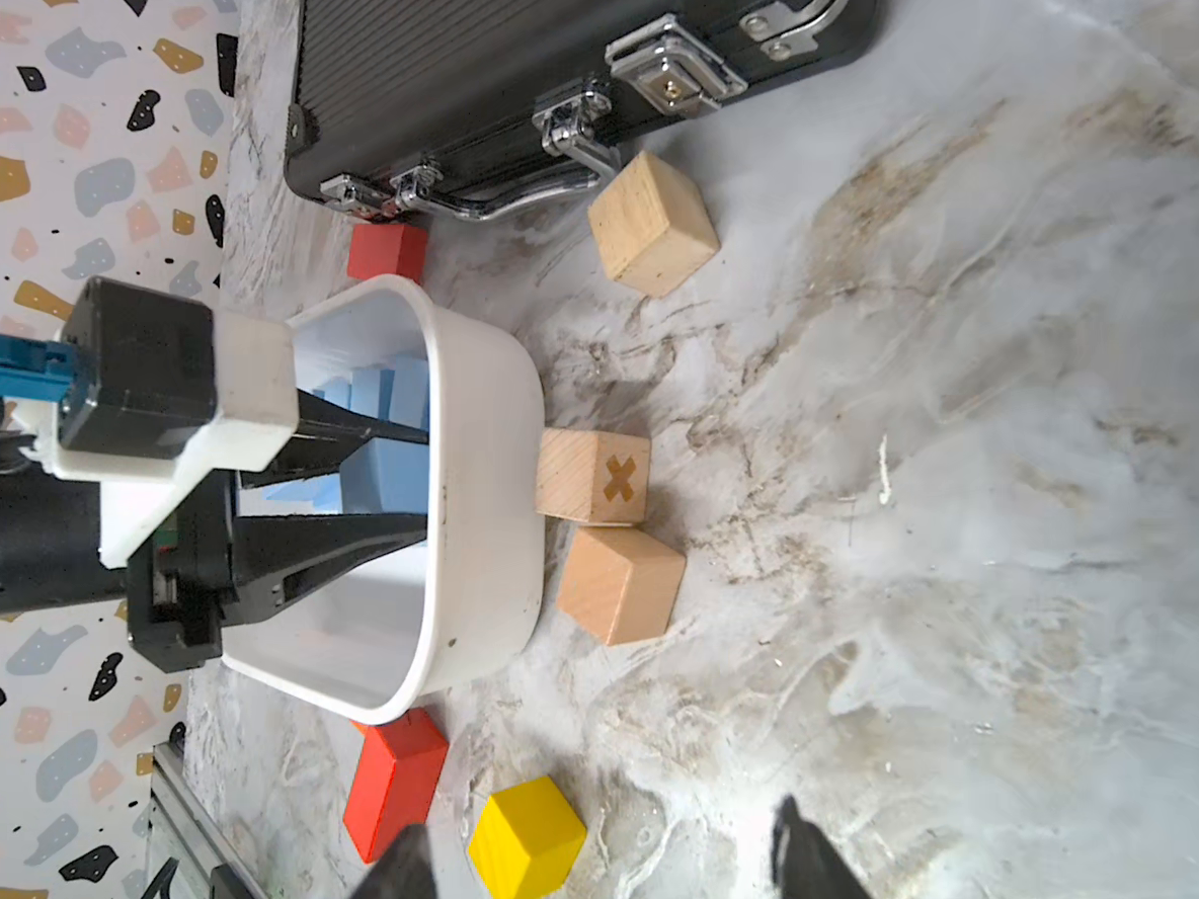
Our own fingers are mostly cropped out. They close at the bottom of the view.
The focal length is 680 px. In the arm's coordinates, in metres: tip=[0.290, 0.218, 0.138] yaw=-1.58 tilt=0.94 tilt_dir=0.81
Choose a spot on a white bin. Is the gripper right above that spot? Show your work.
White bin: pixel (457, 608)
Going straight down, the gripper lands at: (938, 720)
Offset right in the image ≈ -0.142 m
Offset up in the image ≈ 0.023 m
Image right, in the arm's axes = (cos(yaw), sin(yaw)) = (cos(-1.58), sin(-1.58)) = (-0.009, -1.000)
Image up, in the arm's axes = (-sin(yaw), cos(yaw)) = (1.000, -0.009)
Move = offset right · image right + offset up · image up = -0.142 · (-0.009, -1.000) + 0.023 · (1.000, -0.009) = (0.024, 0.142) m
Goal = tip + move = (0.290, 0.218) + (0.024, 0.142) = (0.314, 0.360) m
Distance to move = √(0.024² + 0.142²) = 0.144 m
Lined up (within 0.02 m)? 0.144 ≥ 0.02, so no
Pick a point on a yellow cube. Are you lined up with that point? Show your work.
Yellow cube: pixel (532, 832)
Going straight down, the gripper lands at: (938, 720)
Offset right in the image ≈ -0.139 m
Offset up in the image ≈ -0.055 m
Image right, in the arm's axes = (cos(yaw), sin(yaw)) = (cos(-1.58), sin(-1.58)) = (-0.009, -1.000)
Image up, in the arm's axes = (-sin(yaw), cos(yaw)) = (1.000, -0.009)
Move = offset right · image right + offset up · image up = -0.139 · (-0.009, -1.000) + (-0.055) · (1.000, -0.009) = (-0.054, 0.139) m
Goal = tip + move = (0.290, 0.218) + (-0.054, 0.139) = (0.236, 0.357) m
Distance to move = √((-0.054)² + 0.139²) = 0.149 m
Lined up (within 0.02 m)? 0.149 ≥ 0.02, so no
